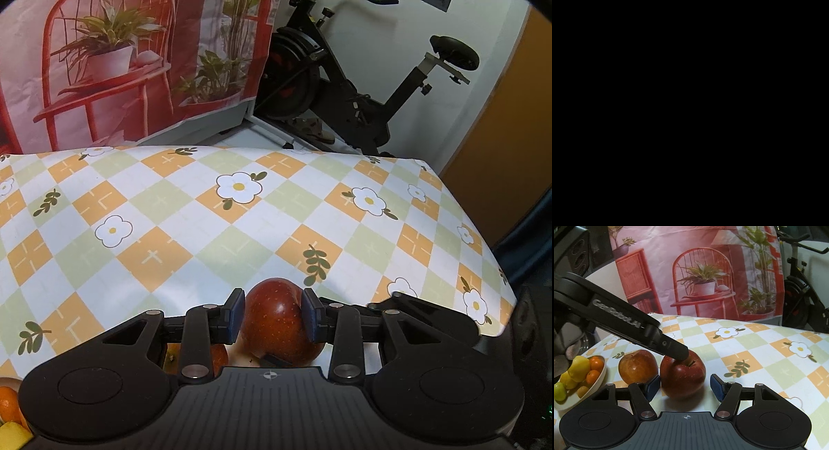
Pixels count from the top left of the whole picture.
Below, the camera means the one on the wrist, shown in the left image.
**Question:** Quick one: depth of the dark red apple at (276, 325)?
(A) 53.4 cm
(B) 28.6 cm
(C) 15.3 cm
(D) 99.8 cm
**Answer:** C

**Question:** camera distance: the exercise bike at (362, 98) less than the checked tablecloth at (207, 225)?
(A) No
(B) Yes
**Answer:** A

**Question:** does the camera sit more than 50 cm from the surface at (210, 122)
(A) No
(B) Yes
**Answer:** B

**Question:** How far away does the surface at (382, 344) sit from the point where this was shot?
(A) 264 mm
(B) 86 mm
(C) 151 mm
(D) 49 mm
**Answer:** B

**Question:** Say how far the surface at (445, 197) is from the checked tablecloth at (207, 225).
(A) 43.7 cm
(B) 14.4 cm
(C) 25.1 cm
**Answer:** A

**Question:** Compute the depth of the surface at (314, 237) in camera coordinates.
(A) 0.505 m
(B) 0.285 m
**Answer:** B

